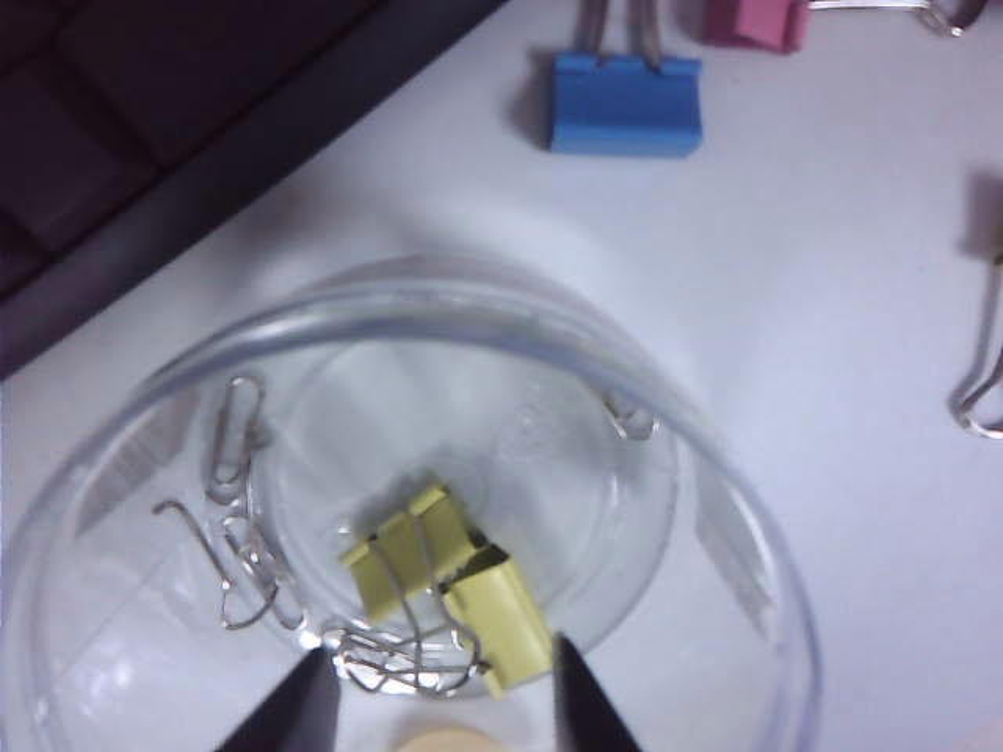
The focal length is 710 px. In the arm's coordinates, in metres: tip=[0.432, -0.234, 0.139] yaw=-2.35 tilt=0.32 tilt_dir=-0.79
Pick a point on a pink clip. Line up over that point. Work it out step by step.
Pink clip: pixel (756, 24)
Where the gripper would land: (466, 533)
Offset right in the image ≈ 0.046 m
Offset up in the image ≈ 0.090 m
Image right, in the arm's axes = (cos(yaw), sin(yaw)) = (cos(-2.35), sin(-2.35)) = (-0.703, -0.711)
Image up, in the arm's axes = (-sin(yaw), cos(yaw)) = (0.711, -0.703)
Move = offset right × image right + offset up × image up = 0.046 × (-0.703, -0.711) + 0.090 × (0.711, -0.703) = (0.032, -0.096) m
New position = tip + move = (0.432, -0.234) + (0.032, -0.096) = (0.464, -0.330) m
Distance to move = √(0.032² + (-0.096)²) = 0.101 m
Lined up before moving (within 0.02 m)? 0.101 ≥ 0.02, so no
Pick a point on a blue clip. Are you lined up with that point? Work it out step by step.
Blue clip: pixel (626, 105)
Where the gripper would land: (466, 533)
Offset right in the image ≈ 0.026 m
Offset up in the image ≈ 0.078 m
Image right, in the arm's axes = (cos(yaw), sin(yaw)) = (cos(-2.35), sin(-2.35)) = (-0.703, -0.711)
Image up, in the arm's axes = (-sin(yaw), cos(yaw)) = (0.711, -0.703)
Move = offset right × image right + offset up × image up = 0.026 × (-0.703, -0.711) + 0.078 × (0.711, -0.703) = (0.037, -0.073) m
New position = tip + move = (0.432, -0.234) + (0.037, -0.073) = (0.469, -0.307) m
Distance to move = √(0.037² + (-0.073)²) = 0.082 m
Lined up (within 0.02 m)? 0.082 ≥ 0.02, so no
